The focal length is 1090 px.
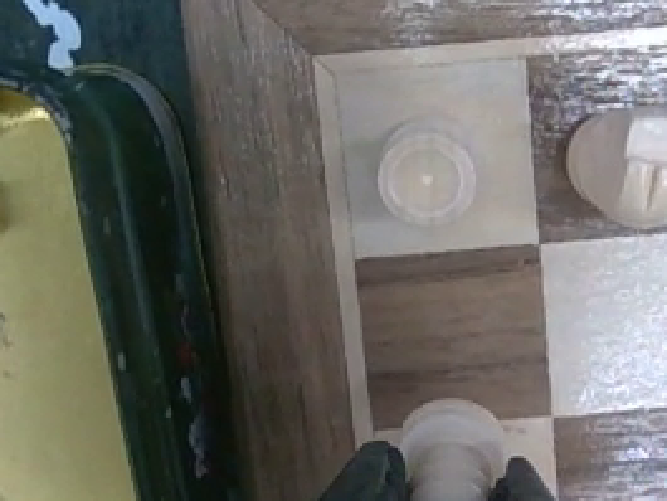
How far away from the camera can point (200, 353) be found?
0.639 feet

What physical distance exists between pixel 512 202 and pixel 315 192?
0.105ft

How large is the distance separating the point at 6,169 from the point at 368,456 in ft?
0.338

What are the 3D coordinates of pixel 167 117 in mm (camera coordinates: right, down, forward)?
(-29, -23, 200)

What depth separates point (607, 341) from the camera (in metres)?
0.178

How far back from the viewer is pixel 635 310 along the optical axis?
177mm

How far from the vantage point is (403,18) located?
176mm

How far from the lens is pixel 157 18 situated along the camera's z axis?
0.206 m

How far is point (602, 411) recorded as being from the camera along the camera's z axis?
180mm

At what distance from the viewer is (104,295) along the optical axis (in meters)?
0.158

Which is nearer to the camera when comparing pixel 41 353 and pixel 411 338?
pixel 411 338

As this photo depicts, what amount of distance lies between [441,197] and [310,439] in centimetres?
5.8

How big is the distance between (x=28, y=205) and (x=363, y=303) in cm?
6.8

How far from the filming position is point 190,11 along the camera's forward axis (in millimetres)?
180

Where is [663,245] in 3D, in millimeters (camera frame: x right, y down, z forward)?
(54, -1, 175)

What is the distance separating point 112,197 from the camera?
162 mm

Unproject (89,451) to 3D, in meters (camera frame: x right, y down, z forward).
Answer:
(-0.047, 0.039, 0.215)

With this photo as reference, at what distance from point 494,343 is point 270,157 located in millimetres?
48

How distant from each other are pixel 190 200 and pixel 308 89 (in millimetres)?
34
